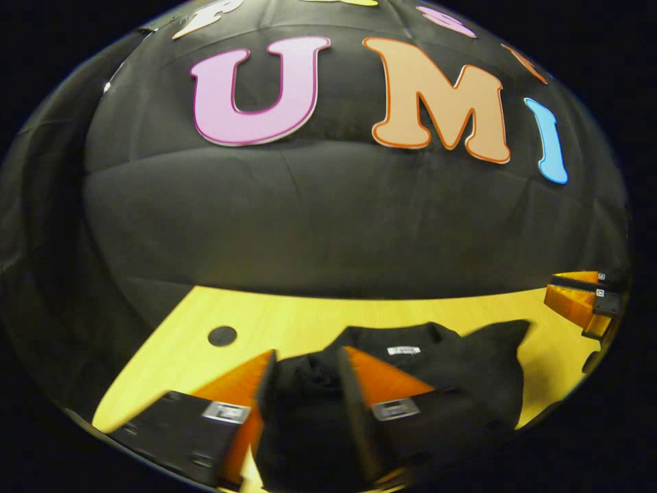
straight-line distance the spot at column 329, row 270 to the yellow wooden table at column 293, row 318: 132 mm.
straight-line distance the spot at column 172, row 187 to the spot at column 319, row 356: 424 mm.
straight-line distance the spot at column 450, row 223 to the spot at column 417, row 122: 237 mm.
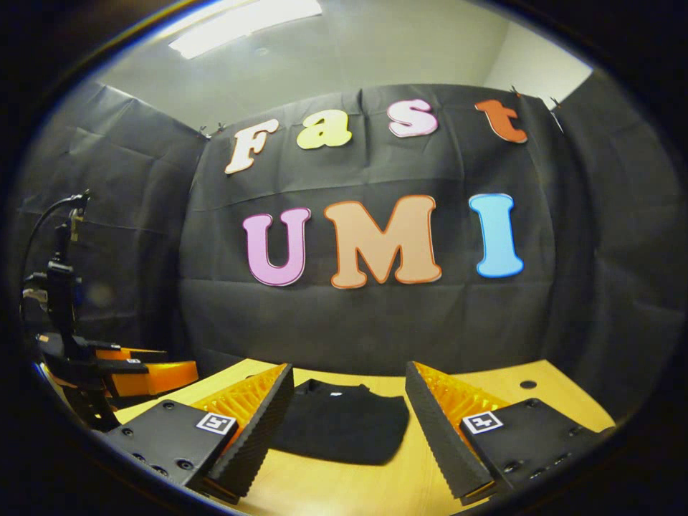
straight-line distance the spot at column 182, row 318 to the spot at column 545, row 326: 1597 mm.
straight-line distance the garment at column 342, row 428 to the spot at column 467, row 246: 722 mm.
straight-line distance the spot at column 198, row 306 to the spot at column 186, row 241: 383 mm.
